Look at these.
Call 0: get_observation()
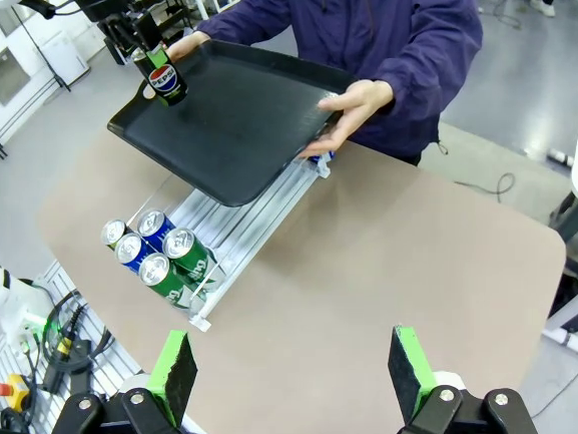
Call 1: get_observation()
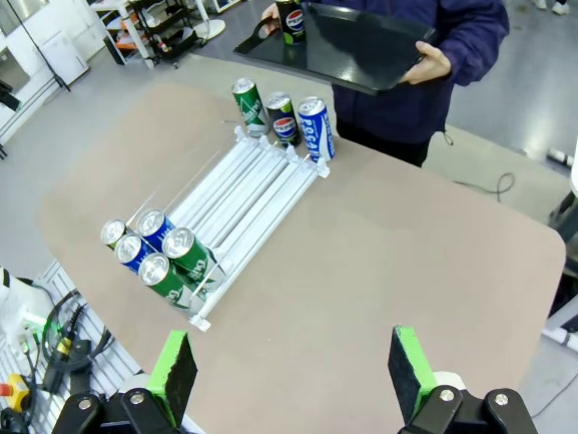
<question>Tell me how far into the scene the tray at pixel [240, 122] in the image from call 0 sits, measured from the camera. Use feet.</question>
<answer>1.8</answer>
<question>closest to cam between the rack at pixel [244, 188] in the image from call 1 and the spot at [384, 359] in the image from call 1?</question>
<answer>spot at [384, 359] in the image from call 1</answer>
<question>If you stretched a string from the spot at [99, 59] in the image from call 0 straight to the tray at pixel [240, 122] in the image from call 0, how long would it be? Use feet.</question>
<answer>13.0</answer>
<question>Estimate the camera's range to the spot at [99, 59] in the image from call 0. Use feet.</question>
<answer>11.4</answer>
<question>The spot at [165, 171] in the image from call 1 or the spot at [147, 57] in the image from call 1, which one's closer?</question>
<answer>spot at [165, 171] in the image from call 1</answer>
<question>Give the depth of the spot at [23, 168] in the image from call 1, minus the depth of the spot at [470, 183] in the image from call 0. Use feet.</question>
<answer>3.5</answer>
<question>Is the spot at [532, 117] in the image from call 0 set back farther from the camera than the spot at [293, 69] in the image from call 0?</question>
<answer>Yes</answer>
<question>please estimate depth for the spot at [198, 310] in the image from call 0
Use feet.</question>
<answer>1.9</answer>
